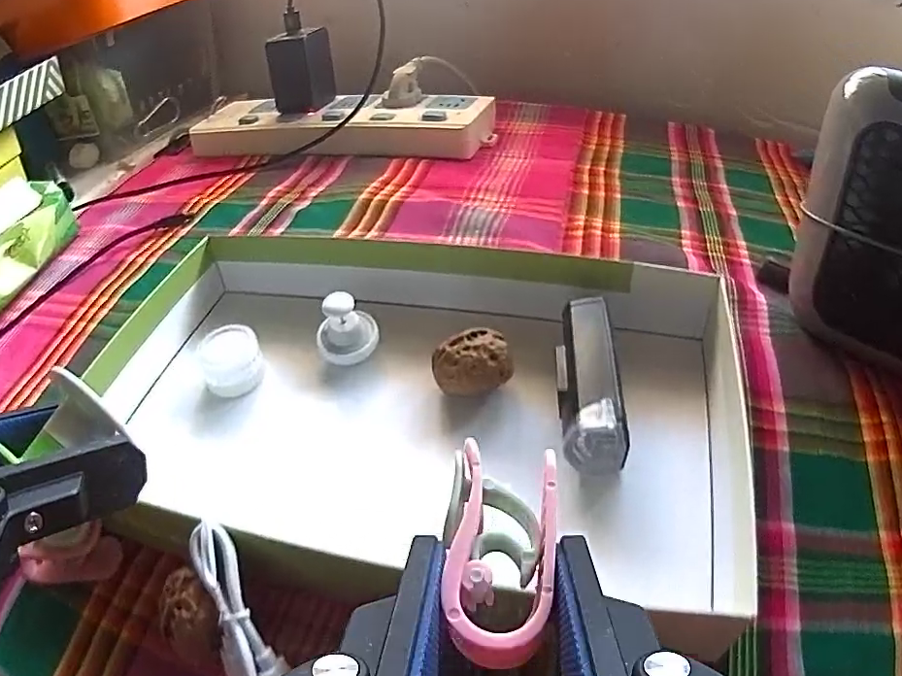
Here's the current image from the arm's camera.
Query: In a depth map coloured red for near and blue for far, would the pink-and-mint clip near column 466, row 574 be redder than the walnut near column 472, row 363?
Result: yes
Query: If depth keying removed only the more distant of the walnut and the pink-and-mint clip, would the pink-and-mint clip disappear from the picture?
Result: no
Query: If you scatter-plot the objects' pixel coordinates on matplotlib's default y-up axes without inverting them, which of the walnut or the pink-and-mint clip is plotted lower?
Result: the walnut
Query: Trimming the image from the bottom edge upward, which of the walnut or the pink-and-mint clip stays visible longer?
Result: the walnut
